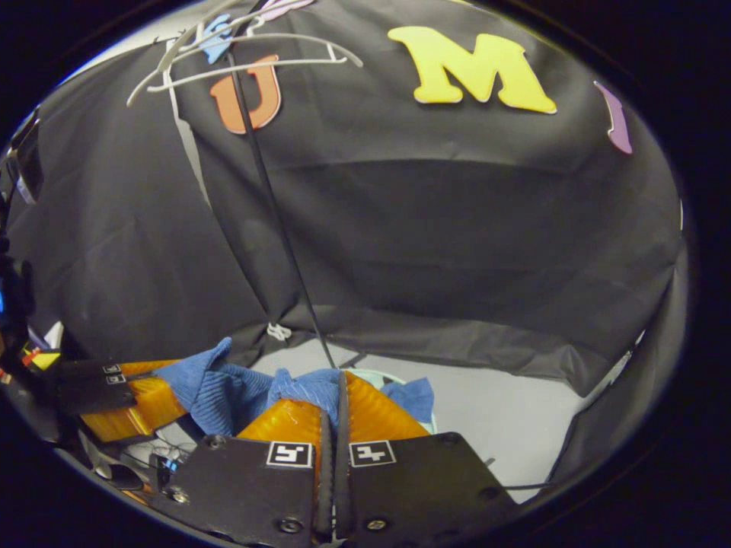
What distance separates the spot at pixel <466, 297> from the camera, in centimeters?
75.3 cm.
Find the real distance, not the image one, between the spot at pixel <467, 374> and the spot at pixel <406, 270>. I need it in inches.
24.5 in.
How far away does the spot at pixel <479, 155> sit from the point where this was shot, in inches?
17.9 in.
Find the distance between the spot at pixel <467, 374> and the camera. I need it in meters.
0.910 m.
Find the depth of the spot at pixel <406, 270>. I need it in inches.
29.6 in.
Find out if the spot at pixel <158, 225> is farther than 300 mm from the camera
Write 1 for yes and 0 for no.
1
